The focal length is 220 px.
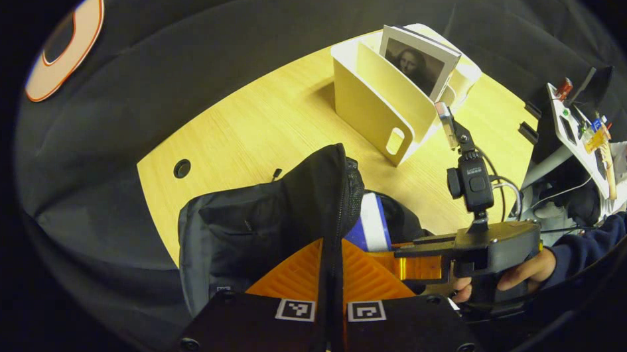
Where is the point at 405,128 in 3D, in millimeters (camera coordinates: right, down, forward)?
(151, -87, 315)

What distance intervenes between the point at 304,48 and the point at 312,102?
0.762 feet

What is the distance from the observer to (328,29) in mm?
506

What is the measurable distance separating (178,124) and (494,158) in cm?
88.3

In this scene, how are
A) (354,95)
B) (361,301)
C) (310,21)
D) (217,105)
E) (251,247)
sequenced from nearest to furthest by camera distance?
(361,301) → (251,247) → (354,95) → (310,21) → (217,105)

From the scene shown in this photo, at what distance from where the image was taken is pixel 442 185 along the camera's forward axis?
0.402 meters

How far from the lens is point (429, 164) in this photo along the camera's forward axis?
425 millimetres

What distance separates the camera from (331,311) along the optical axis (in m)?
0.073

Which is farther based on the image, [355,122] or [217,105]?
[217,105]

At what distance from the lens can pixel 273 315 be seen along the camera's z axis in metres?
0.063

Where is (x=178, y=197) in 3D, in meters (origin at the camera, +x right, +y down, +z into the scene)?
(-0.325, 0.064, 0.434)

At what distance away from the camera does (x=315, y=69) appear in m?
0.577

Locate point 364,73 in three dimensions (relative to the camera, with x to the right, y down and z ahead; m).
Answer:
(0.111, -0.257, 0.411)

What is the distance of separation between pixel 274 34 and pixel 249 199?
45.9 centimetres

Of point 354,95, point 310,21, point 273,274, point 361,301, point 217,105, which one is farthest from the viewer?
point 217,105

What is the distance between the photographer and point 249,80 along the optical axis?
0.544 metres

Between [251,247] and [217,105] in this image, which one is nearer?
[251,247]

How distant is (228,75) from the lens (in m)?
0.471

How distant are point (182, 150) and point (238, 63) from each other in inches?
11.64

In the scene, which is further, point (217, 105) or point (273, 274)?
point (217, 105)

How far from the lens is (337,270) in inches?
4.03

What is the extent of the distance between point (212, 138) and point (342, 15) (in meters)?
0.559

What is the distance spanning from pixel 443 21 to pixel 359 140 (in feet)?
3.228
